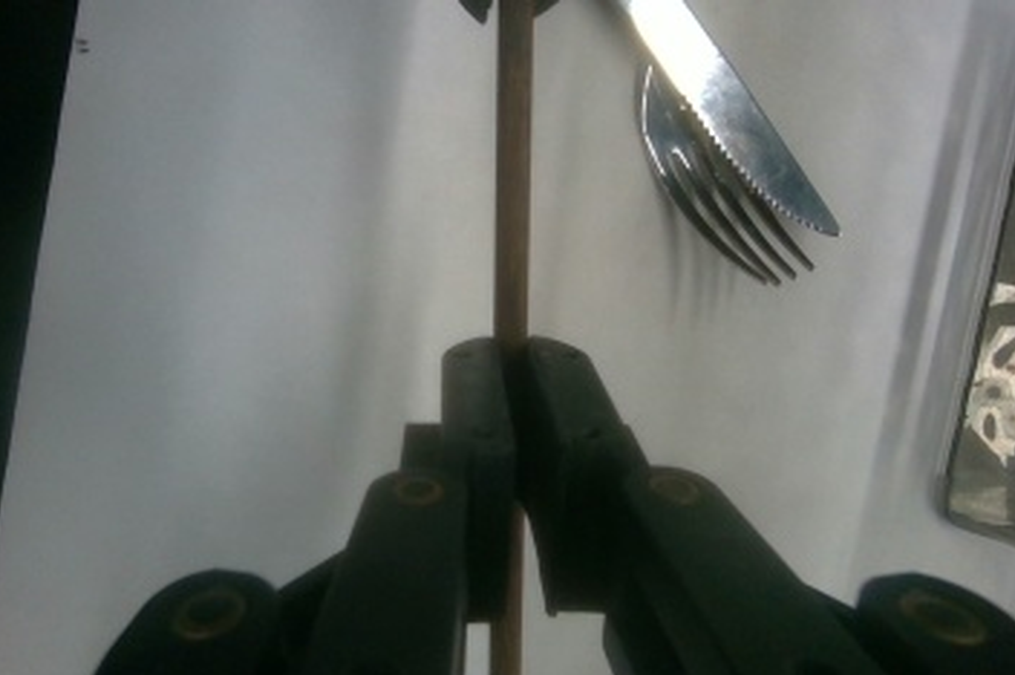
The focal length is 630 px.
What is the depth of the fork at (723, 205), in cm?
17.0
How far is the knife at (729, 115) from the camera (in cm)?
15.8
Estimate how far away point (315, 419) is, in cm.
14.7
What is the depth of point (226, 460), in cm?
14.3
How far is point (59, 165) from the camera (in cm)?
13.1
